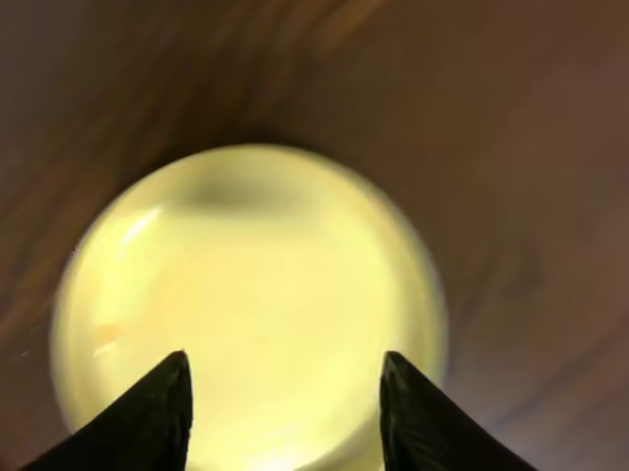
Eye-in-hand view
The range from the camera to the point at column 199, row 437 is 22.7 centimetres.
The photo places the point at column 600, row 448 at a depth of 23.7 centimetres.
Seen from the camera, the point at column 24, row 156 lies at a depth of 24.3 centimetres.
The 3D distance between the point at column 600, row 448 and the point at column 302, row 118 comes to 24.2 centimetres.
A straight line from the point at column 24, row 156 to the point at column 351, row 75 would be 20.4 centimetres long.
